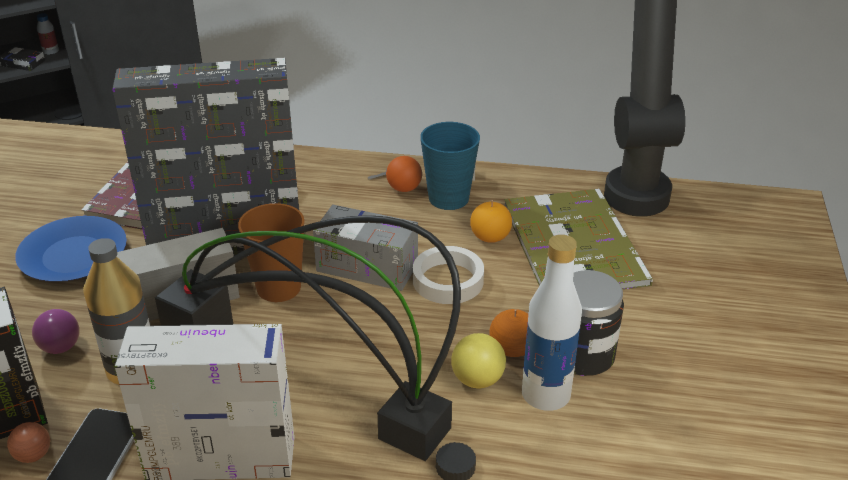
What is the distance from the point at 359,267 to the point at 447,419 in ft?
0.994

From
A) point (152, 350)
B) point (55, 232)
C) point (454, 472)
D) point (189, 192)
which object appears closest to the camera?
point (152, 350)

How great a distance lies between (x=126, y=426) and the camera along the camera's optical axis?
3.758 feet

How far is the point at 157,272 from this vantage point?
1265 mm

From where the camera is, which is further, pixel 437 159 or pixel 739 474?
pixel 437 159

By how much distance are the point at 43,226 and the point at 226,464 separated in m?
0.567

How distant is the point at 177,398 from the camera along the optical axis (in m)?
1.014

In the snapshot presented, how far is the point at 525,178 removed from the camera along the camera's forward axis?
157.8 centimetres

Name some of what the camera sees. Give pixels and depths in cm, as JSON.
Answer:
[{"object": "bottle", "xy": [553, 330], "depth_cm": 109.9}]

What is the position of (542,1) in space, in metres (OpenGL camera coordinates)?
(0.510, 1.027, -4.218)

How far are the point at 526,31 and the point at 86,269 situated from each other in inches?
113.86

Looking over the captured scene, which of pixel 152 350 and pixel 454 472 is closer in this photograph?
pixel 152 350

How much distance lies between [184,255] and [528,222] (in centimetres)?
50.3

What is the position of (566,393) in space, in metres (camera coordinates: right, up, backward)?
(0.170, -0.183, -1.171)

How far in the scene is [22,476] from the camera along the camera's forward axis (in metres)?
1.097

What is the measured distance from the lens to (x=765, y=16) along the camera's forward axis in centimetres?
410.0

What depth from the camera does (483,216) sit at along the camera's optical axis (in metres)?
1.409

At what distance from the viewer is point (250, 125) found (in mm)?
1286
